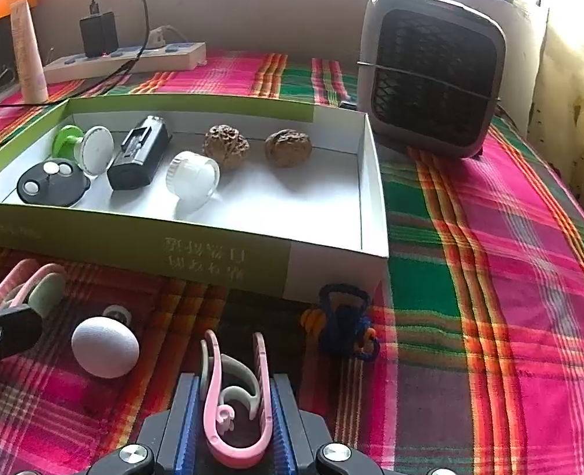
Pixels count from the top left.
What's the depth of the point at column 56, row 95 in this frame?
14.4 in or so.
How far away from the viewer does the point at column 485, row 439 sit?
Depth: 4.5 in.
How much extra distance from the camera does the point at column 46, row 50 have compared with the point at column 445, row 185?
9.8 in behind.
Please verify whether the lens is less than 4 in from the point at column 491, row 77. Answer yes or no.
No
How far into the scene is the point at column 455, row 465, counting from the camera?
The depth is 4.2 in.
Is distance camera to the point at column 455, row 104 smaller than 6 in? Answer yes or no.
No
